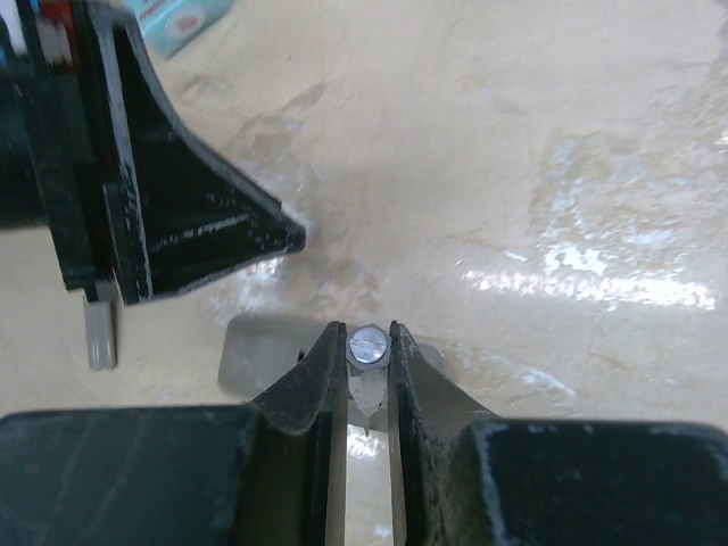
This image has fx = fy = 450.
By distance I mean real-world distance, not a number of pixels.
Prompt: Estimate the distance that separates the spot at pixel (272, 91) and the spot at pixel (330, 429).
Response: 28.7 centimeters

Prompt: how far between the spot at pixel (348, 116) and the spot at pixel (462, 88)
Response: 7.3 centimeters

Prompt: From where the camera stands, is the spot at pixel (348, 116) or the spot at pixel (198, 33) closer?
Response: the spot at pixel (348, 116)

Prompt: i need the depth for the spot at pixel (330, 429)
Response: 7.4 centimeters

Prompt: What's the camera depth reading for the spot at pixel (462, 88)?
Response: 26.6 centimeters

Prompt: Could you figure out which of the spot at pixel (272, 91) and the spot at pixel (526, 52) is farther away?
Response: the spot at pixel (272, 91)

